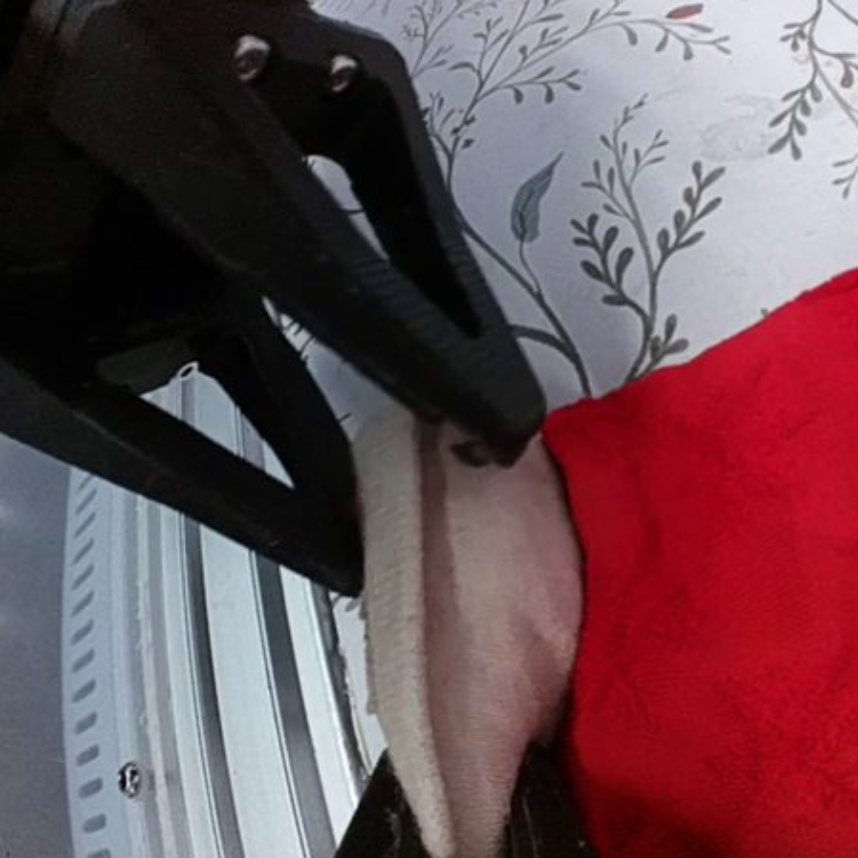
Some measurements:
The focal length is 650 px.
(1) Need to know: does aligning with the red knit near x=822, y=507 require a leftward move of the jaws?
Solution: no
(2) What's the vertical misalignment between the gripper heading and the red knit near x=822, y=507, seen in the wrist cam in centimeters?
Solution: up 4.3 cm
(3) Tell me the along-axis distance from the gripper's tips to the red knit near x=822, y=507. (in centimeters)
Solution: roughly 0.7 cm
